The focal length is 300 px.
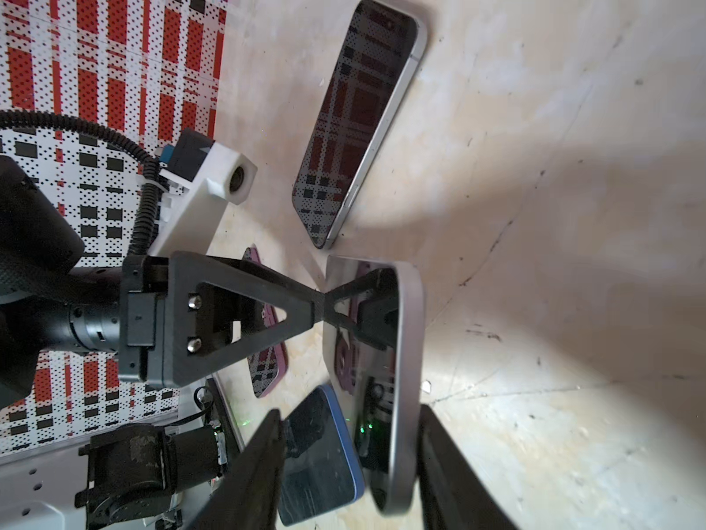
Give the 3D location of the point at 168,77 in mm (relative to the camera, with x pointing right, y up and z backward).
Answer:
(-304, 287, -470)

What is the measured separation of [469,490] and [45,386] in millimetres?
765

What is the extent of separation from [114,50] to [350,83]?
46.0cm

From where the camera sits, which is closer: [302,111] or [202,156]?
[202,156]

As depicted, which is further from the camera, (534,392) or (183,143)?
(183,143)

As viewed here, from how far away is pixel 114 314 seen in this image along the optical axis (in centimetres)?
17.9

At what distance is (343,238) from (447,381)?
0.360ft

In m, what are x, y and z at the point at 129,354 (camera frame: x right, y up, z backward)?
(-0.117, -0.044, -0.152)

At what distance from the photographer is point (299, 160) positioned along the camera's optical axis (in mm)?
266

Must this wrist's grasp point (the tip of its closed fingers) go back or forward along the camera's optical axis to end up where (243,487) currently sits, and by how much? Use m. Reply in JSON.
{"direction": "back", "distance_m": 0.031}

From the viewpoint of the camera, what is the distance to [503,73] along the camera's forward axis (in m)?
0.13

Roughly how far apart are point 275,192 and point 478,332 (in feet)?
0.77

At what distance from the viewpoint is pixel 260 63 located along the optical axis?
33.3cm

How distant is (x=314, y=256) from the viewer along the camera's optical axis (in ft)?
0.80

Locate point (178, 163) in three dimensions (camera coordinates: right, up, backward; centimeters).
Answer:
(-11.2, 6.1, -18.5)

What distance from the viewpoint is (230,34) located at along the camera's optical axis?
0.42 meters

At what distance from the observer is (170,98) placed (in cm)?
48.1

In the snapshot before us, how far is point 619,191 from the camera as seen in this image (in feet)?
0.33

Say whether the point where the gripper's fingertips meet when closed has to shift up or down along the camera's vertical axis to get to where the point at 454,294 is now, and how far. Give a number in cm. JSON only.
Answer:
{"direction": "up", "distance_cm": 3.5}

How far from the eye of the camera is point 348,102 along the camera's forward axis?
19.5 cm

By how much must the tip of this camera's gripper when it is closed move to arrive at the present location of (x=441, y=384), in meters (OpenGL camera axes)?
(0.049, -0.008, -0.058)

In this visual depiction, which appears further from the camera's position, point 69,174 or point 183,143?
point 69,174

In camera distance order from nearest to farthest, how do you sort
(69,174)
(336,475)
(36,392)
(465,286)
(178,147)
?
(465,286) < (178,147) < (336,475) < (69,174) < (36,392)

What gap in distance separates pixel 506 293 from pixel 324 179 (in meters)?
0.14

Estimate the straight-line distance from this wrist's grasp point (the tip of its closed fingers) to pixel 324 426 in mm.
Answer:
142

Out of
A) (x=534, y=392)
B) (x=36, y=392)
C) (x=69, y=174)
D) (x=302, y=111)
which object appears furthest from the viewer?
(x=36, y=392)

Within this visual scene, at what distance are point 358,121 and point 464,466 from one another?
17.5 cm
